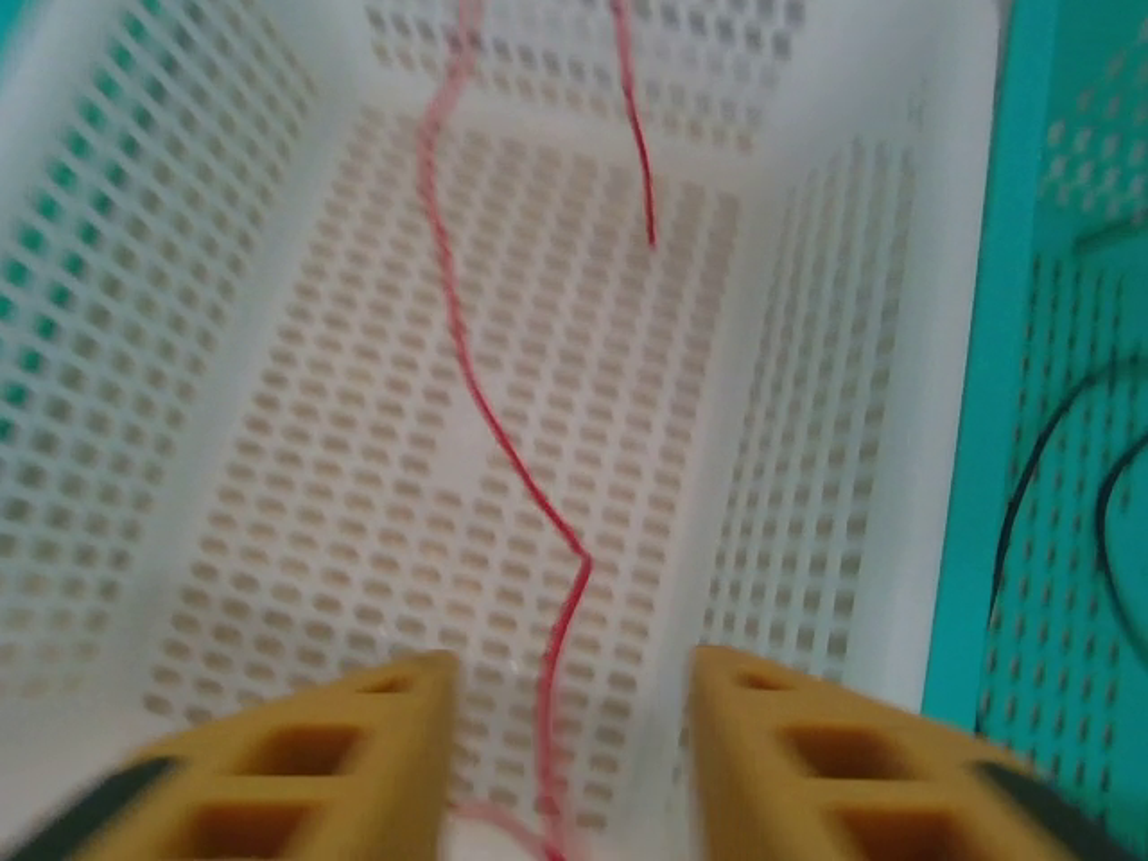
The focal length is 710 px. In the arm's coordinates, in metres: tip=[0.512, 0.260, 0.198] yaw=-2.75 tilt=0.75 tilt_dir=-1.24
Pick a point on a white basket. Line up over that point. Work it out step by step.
White basket: pixel (861, 359)
Going straight down, the gripper lands at: (551, 648)
Gap right in the picture ≈ 0.090 m
Gap up in the picture ≈ 0.083 m
Picture right, in the arm's axes = (cos(yaw), sin(yaw)) = (cos(-2.75), sin(-2.75)) = (-0.924, -0.382)
Picture up, in the arm's axes = (-sin(yaw), cos(yaw)) = (0.382, -0.924)
Move = gap right × picture right + gap up × picture up = 0.090 × (-0.924, -0.382) + 0.083 × (0.382, -0.924) = (-0.051, -0.111) m
Target = tip + move = (0.512, 0.260) + (-0.051, -0.111) = (0.461, 0.149) m
Length of the move = √((-0.051)² + (-0.111)²) = 0.122 m
Lined up to begin with (within 0.02 m)? 0.122 ≥ 0.02, so no
